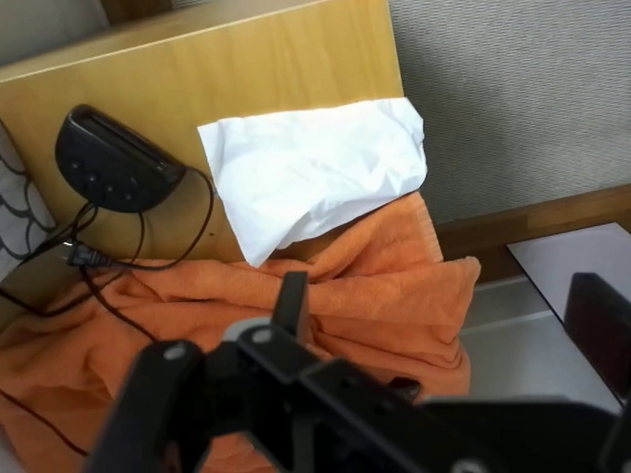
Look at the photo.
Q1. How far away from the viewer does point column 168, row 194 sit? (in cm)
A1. 43.0 centimeters

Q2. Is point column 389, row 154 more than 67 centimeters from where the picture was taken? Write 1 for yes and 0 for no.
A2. 0

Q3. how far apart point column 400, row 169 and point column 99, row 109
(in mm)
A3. 268 millimeters

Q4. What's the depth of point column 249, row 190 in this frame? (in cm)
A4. 44.6 centimeters

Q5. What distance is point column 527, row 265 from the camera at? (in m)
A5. 1.282 meters

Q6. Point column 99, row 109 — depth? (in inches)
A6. 16.8 inches

